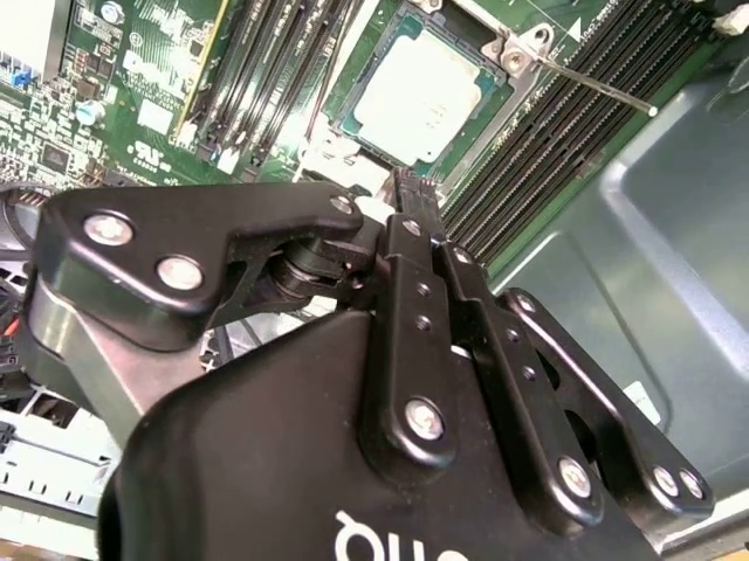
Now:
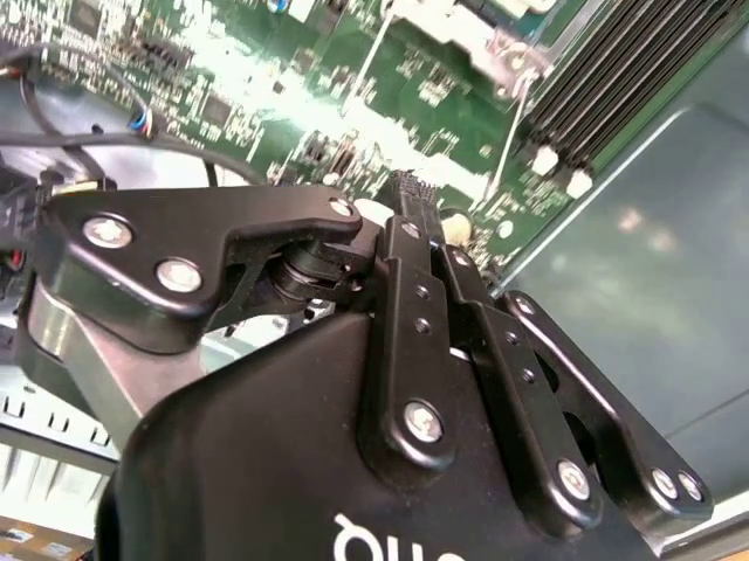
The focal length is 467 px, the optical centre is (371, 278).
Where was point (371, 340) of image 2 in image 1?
on the gripper
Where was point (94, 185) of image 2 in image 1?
hidden
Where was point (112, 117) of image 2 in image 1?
hidden
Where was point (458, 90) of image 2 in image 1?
hidden
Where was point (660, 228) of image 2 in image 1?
hidden
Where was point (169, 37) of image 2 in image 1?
[125, 173]
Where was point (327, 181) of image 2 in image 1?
hidden
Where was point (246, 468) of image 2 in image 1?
on the gripper
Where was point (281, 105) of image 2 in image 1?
hidden
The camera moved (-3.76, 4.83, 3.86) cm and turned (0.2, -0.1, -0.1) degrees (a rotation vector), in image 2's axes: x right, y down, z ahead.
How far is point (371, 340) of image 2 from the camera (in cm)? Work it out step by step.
In image 1: it moves with the camera, so can't triangulate
Estimated depth: about 8.7 cm
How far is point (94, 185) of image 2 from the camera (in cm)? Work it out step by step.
In image 1: hidden, so can't triangulate
Estimated depth: about 19.9 cm
